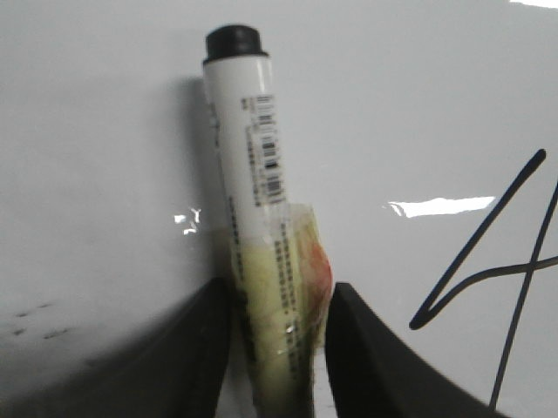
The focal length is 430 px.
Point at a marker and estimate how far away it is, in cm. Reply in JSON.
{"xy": [272, 293], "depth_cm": 9.9}
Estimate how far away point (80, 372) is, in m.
0.114
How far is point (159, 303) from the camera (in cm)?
11.9
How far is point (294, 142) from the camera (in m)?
0.127
